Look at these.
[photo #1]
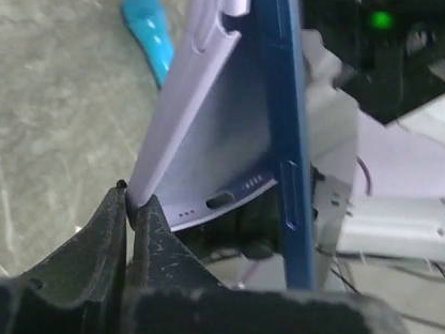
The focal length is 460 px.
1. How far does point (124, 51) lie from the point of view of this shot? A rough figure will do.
Measured from the camera, point (124, 51) is 557 mm away.
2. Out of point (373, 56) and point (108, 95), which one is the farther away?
Of the two, point (373, 56) and point (108, 95), the farther is point (108, 95).
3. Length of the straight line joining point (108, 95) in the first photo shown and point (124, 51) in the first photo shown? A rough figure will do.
Measured in 3D, the distance from point (108, 95) in the first photo shown to point (124, 51) in the first photo shown is 65 mm.
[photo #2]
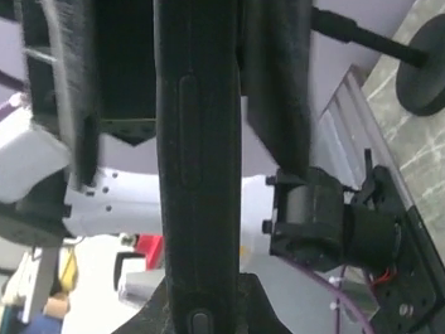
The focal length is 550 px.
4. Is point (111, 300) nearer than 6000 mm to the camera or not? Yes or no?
yes
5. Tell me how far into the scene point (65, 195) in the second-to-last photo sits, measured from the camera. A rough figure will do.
The photo places point (65, 195) in the second-to-last photo at a depth of 478 mm.
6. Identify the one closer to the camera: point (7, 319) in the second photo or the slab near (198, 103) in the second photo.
In the comparison between point (7, 319) in the second photo and the slab near (198, 103) in the second photo, the closer to the camera is the slab near (198, 103) in the second photo.
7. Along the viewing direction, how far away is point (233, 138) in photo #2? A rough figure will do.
Point (233, 138) in photo #2 appears at a camera distance of 87 mm.
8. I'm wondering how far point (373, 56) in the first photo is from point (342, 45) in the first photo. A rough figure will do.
Taking depth into account, point (342, 45) in the first photo and point (373, 56) in the first photo are 18 mm apart.
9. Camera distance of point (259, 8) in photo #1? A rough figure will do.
From the lens, point (259, 8) in photo #1 is about 119 mm away.
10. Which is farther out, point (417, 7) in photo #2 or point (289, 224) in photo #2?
Looking at point (417, 7) in photo #2 and point (289, 224) in photo #2, the one further back is point (417, 7) in photo #2.
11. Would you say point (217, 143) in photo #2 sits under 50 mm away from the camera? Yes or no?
no
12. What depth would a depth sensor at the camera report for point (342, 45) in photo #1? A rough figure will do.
In camera coordinates, point (342, 45) in photo #1 has a depth of 280 mm.
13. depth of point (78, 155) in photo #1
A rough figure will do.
Point (78, 155) in photo #1 lies at roughly 494 mm from the camera.
